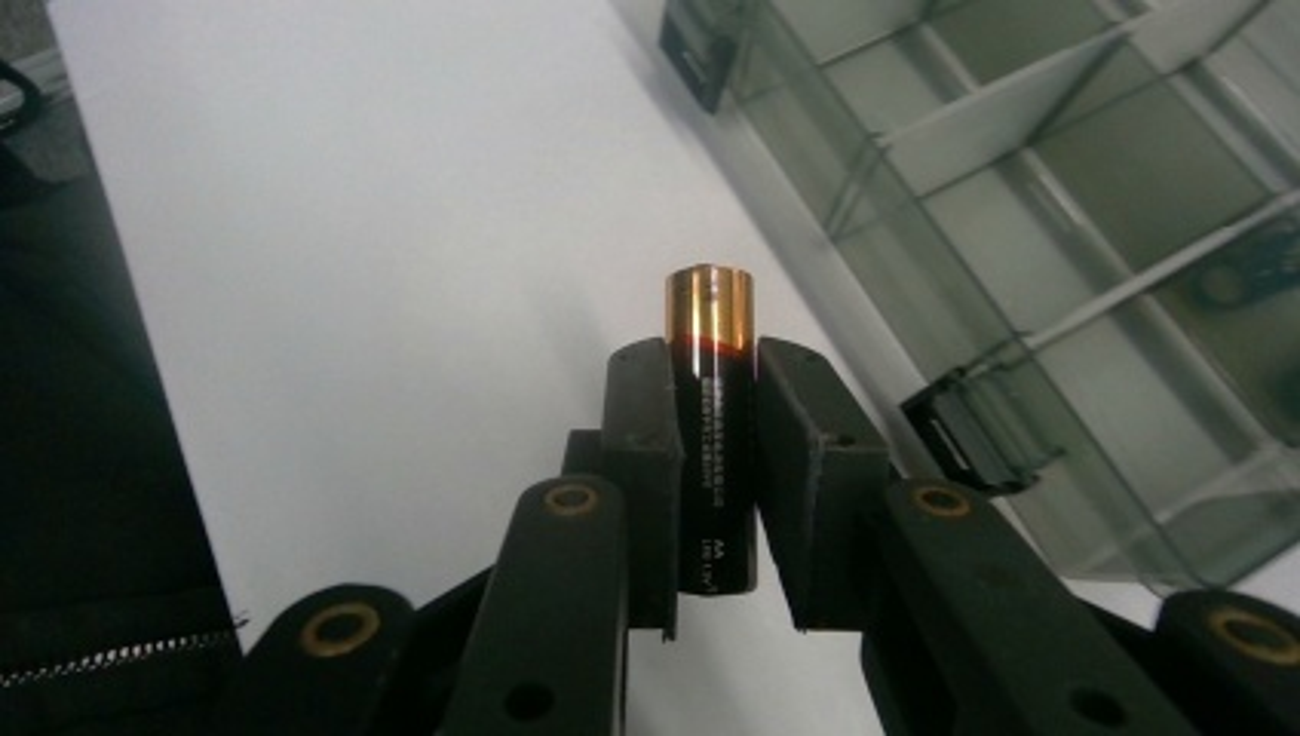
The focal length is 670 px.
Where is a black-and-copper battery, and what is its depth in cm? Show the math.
Position in the image: (709, 289)
Opposite edges: (709, 265), (712, 593)
Size in pixels = sqrt((712 - 709)**2 + (593 - 265)**2) = 328 px
Physical size ~ 4.4 cm
Depth = focal length * physical size / size in pixels = 670 * 4.4 / 328 = 9.0 cm
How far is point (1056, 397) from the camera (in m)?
0.117
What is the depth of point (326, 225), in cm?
17.8
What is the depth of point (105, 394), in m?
0.181
